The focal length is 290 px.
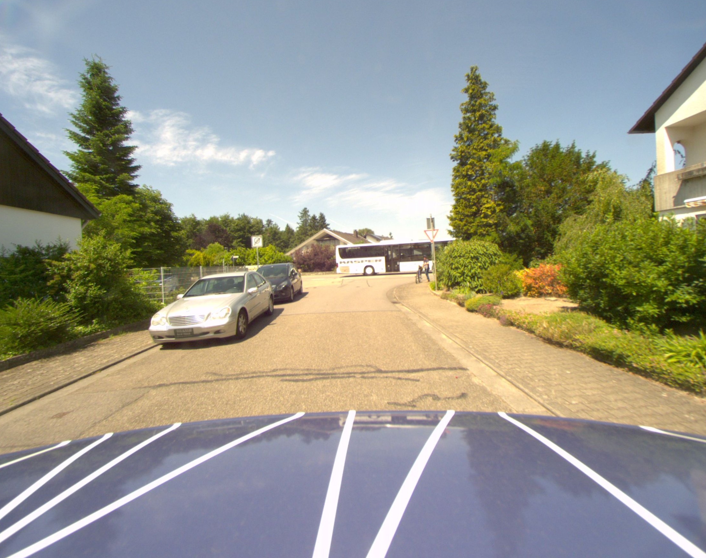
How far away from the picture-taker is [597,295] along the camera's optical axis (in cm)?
508

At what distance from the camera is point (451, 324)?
7.29 metres

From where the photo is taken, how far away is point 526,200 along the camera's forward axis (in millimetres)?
15051

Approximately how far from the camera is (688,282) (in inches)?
164

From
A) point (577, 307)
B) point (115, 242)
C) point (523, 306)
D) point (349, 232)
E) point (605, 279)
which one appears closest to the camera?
point (605, 279)

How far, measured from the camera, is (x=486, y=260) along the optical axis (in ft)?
33.8

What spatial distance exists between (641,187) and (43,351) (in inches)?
724

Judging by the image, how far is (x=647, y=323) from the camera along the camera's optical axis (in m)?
4.28

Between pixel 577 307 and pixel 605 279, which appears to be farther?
pixel 577 307

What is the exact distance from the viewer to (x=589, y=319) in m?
5.36

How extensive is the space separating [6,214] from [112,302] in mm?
3700

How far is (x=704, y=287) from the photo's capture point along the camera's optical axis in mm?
4133

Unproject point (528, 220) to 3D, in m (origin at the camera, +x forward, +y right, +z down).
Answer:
(15.71, 9.54, -3.20)

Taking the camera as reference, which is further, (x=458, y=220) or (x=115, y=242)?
(x=458, y=220)

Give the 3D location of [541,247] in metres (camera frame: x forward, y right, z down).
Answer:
(15.49, 10.09, -1.68)

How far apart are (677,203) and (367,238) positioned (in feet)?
204

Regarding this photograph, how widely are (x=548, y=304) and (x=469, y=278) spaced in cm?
256

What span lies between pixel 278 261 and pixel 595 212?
37030 mm

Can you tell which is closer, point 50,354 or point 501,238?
point 50,354

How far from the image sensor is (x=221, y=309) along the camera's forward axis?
612 cm

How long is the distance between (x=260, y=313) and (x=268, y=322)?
91cm

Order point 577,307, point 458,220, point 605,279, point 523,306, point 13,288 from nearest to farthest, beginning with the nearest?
point 605,279 → point 577,307 → point 13,288 → point 523,306 → point 458,220

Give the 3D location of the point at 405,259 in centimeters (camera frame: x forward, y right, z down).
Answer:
(2914, 526, -203)
